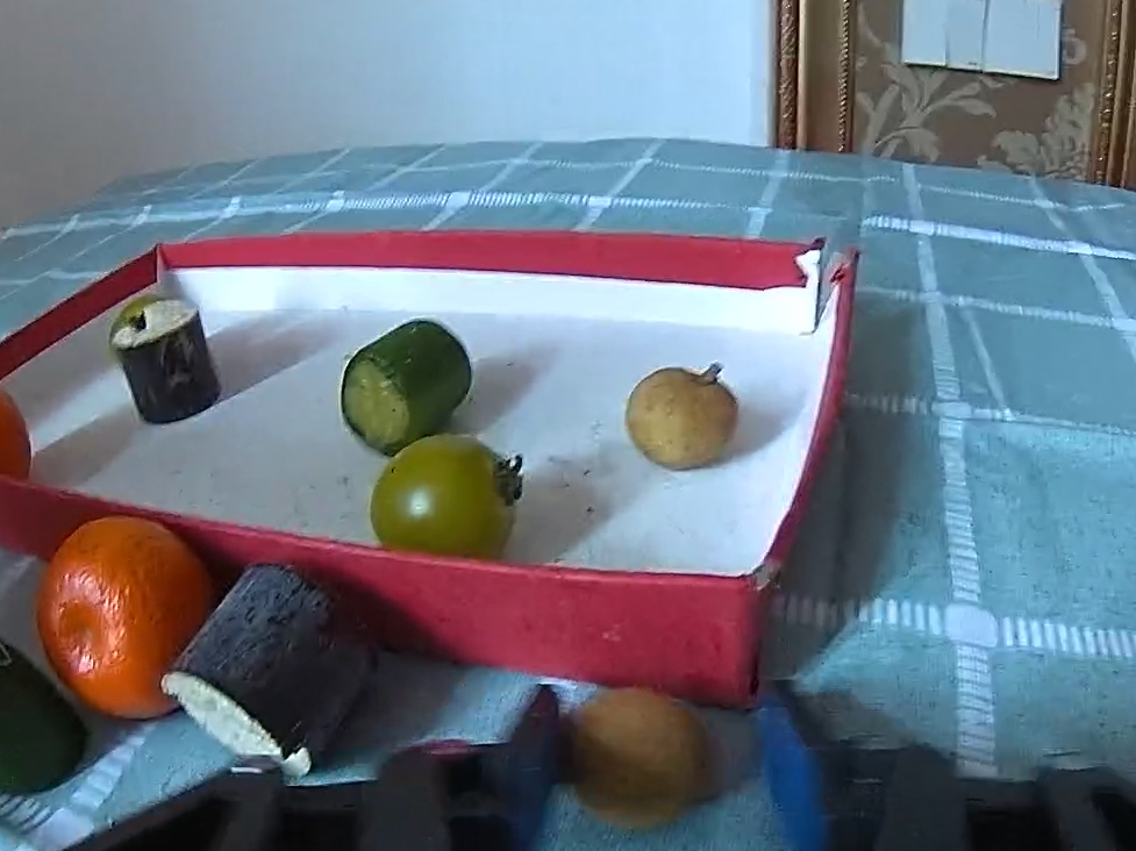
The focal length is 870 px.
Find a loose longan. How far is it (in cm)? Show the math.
Position in the image: (640, 755)
Edges: (572, 761), (713, 754)
Apparent size = sqrt((713 - 572)**2 + (761 - 754)**2) = 141 px
True size ~ 2.4 cm
Distance from the camera = focal length * true size / apparent size = 870 * 2.4 / 141 = 14.8 cm
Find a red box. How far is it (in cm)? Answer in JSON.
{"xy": [626, 615], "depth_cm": 15.9}
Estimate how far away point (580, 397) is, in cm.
27.5
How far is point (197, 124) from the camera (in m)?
0.803
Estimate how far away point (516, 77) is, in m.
0.810
